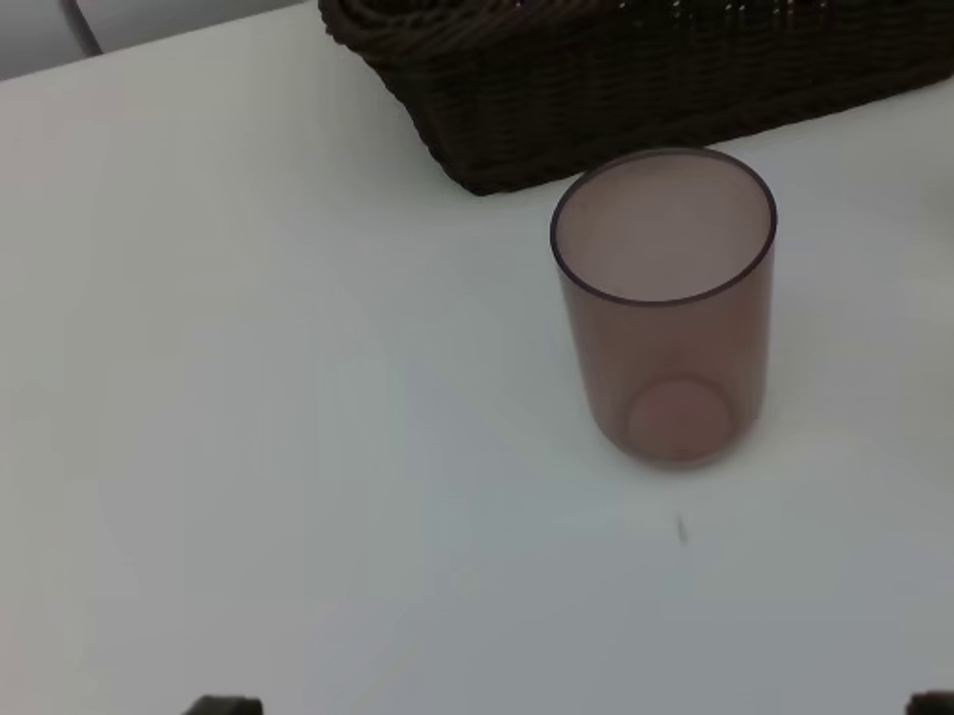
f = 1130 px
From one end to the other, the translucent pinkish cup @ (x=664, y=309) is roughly 0.108 meters.
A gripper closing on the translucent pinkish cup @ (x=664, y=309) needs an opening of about 0.062 meters.
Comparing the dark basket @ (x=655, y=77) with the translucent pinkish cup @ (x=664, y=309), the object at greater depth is the dark basket.
